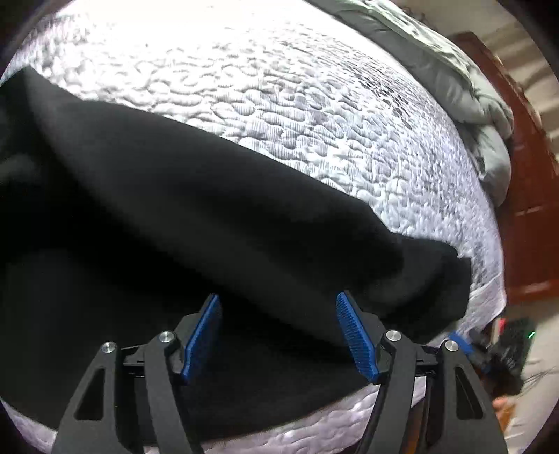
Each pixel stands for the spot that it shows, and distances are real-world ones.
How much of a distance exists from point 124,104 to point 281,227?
18.2 cm

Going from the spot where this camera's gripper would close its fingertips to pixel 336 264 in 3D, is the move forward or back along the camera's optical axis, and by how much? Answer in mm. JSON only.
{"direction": "forward", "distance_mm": 45}

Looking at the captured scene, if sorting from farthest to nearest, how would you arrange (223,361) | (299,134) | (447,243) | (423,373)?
(447,243)
(299,134)
(223,361)
(423,373)

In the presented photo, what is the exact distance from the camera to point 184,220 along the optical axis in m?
0.124

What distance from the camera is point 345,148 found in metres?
0.215

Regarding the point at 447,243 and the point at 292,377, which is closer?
the point at 292,377

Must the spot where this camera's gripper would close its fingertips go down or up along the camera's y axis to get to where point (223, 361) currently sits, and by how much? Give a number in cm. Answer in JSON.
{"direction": "down", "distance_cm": 5.2}

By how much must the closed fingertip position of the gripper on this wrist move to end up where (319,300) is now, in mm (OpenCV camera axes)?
(32, 15, 31)

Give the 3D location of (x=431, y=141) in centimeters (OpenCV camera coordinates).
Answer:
(33.7, -21.3, 35.1)

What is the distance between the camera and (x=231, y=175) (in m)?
0.139

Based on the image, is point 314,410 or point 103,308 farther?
point 314,410

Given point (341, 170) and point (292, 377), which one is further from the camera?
point (341, 170)

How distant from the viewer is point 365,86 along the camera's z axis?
0.954 feet

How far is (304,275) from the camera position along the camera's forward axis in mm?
160

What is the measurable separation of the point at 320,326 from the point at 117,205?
169 mm

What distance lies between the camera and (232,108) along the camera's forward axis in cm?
16.9

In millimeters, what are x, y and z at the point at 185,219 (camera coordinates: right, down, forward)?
(-59, -11, 125)

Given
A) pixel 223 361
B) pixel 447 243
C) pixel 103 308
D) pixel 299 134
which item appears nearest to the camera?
pixel 103 308

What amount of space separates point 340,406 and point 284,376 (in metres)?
0.084

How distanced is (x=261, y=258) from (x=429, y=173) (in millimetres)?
339

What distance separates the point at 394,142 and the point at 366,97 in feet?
0.294

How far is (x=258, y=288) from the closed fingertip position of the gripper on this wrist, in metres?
0.018

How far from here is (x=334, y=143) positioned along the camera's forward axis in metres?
0.209

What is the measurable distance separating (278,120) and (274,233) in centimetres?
11.4

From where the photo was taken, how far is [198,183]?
130 millimetres

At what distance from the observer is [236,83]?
17.6cm

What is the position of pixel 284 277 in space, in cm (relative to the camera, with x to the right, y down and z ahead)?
(0.4, 2.9, 15.2)
